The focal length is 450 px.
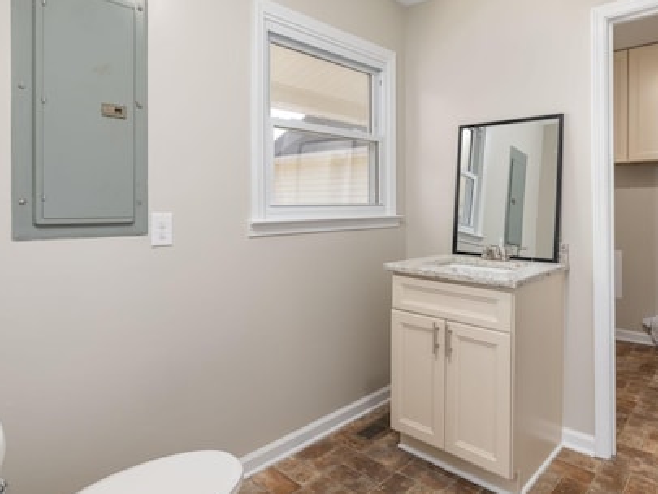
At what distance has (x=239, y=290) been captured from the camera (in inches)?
82.4

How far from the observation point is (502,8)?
229 centimetres

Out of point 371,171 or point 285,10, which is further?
point 371,171

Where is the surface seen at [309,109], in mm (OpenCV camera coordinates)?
(-93, -742, 2403)

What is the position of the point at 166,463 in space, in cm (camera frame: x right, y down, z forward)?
(-47, 63, 146)

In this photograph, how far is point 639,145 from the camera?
3267mm

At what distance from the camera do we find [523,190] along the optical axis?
7.53ft

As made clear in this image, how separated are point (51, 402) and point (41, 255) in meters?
0.48

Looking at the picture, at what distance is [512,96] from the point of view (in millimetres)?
2300

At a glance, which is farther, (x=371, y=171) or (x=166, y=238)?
(x=371, y=171)

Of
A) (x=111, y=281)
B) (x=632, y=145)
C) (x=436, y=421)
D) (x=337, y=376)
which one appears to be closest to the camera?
(x=111, y=281)

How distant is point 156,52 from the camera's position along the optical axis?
1.76 metres

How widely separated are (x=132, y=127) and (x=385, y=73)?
157cm

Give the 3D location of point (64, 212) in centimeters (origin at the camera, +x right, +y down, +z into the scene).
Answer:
(-86, -12, 160)

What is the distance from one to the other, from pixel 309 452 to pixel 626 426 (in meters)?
1.70

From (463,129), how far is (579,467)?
1811mm

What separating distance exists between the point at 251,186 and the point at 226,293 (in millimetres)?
483

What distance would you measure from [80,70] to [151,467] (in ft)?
4.19

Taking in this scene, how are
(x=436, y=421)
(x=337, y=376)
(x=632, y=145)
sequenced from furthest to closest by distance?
(x=632, y=145), (x=337, y=376), (x=436, y=421)

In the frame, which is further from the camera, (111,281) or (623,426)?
(623,426)

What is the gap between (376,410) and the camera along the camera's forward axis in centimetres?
275

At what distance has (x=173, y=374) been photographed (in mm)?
1921

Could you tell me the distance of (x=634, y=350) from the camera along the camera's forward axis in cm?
350
